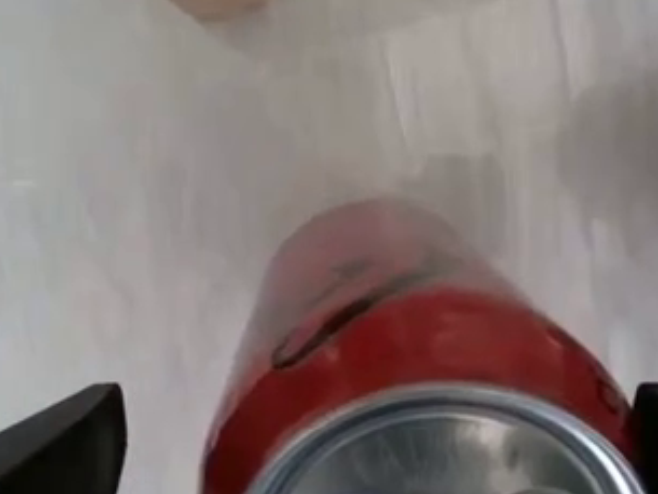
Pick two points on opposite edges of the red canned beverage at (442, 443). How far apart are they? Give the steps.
Actual size ≈ 5.6 cm
Endpoints: (207, 446), (627, 441)
Size in the image = √((627 − 207)² + (446 − 441)²) = 420 px
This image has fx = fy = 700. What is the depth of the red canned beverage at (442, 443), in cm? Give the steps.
Distance from the camera = focal length × actual size ÷ size in the image = 700 × 5.6 ÷ 420 = 9.3 cm
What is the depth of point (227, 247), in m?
0.20
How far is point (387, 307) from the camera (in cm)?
9.8
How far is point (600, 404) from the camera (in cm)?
9.1
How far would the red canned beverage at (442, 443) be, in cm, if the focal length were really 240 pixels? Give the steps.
Distance from the camera = focal length × actual size ÷ size in the image = 240 × 5.6 ÷ 420 = 3.2 cm
